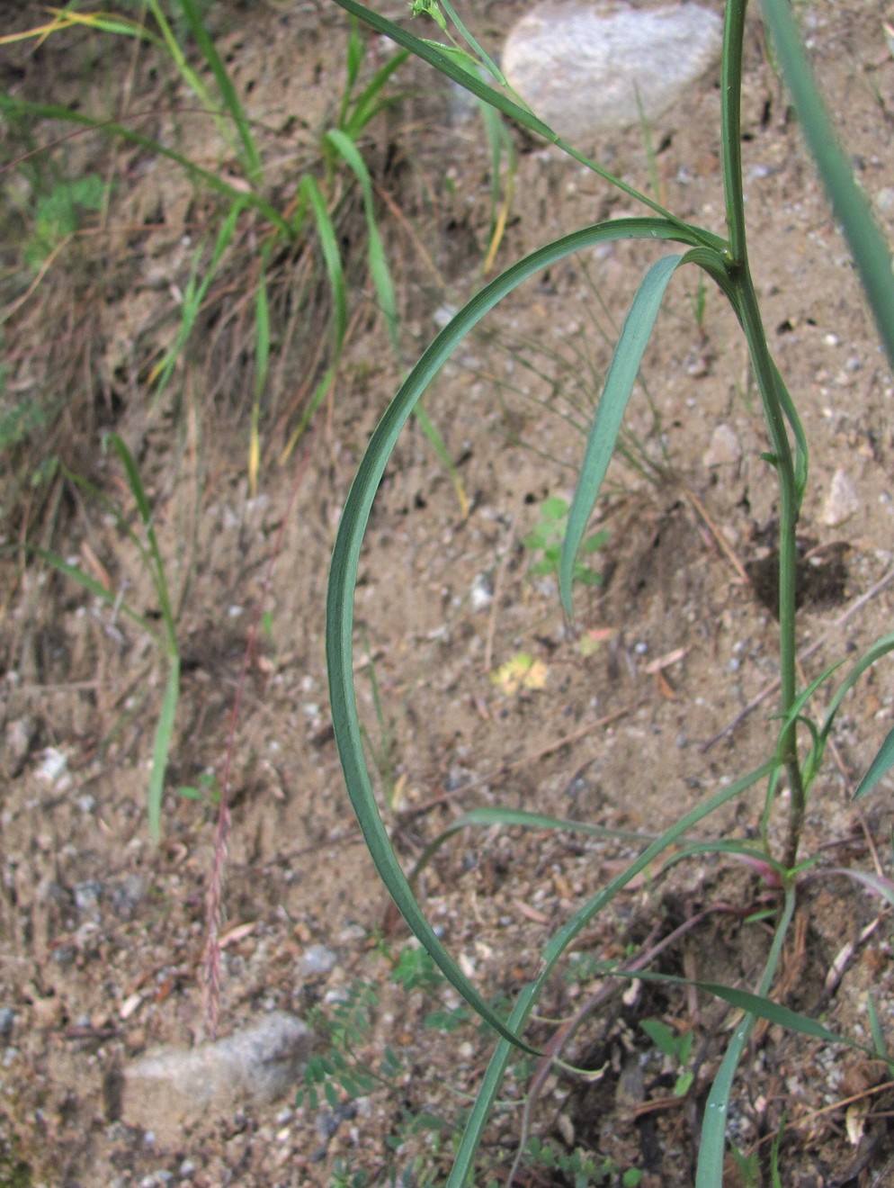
Q1. Can you tell how far the small green weed at column 62, row 214 is from the camera? Round it.
A1. 58 cm

Q2. Ranking the white stone at column 210, row 1077 and the twig at column 496, row 600 by distance from the camera, which comes out farther?
A2. The twig

Q3. Say the depth of the reddish grass stalk. Round it.
A3. 47 cm

Q4. How far does the tiny green plant at column 556, row 543 lie from the point of view of this shot? Round it.
A4. 47 cm

